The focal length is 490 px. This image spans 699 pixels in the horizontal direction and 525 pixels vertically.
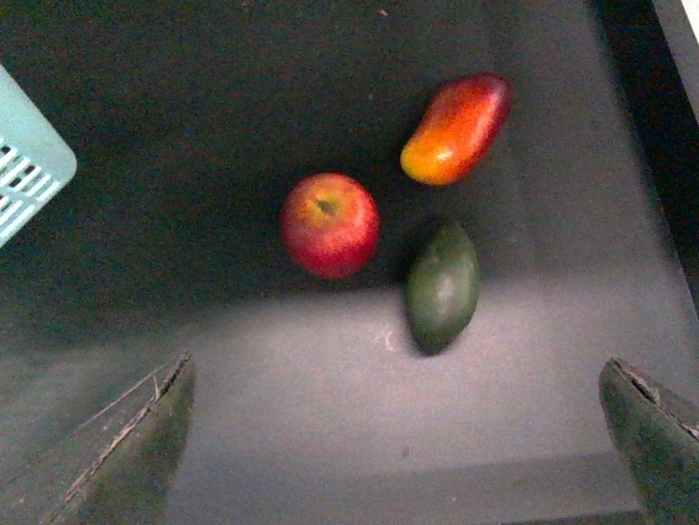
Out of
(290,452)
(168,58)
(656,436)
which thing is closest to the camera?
(656,436)

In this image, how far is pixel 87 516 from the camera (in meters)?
0.067

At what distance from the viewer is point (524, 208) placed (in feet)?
1.418

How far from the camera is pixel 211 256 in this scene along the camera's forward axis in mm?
420

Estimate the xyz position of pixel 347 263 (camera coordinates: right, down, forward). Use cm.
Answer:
(-0.1, 0.1, 37.5)

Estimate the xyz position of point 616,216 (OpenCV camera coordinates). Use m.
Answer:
(0.239, -0.041, 0.433)

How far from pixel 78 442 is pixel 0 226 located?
318mm

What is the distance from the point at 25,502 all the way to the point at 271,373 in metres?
0.335

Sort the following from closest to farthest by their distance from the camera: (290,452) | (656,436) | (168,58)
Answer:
(656,436)
(290,452)
(168,58)

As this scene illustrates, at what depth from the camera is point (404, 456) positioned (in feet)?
1.220

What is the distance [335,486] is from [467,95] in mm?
327

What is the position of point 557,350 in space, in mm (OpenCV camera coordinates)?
(169, 71, 396)

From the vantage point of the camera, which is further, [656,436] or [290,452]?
[290,452]

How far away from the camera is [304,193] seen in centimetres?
36.9

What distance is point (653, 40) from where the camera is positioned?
17.35 inches

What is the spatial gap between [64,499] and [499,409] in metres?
0.364

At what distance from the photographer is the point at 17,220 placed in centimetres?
32.6

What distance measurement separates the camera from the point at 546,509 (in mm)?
360

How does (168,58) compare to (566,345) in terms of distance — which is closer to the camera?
(566,345)

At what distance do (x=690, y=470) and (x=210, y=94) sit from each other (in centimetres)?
48.1

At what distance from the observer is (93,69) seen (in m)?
0.485

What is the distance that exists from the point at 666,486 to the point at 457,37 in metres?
0.491
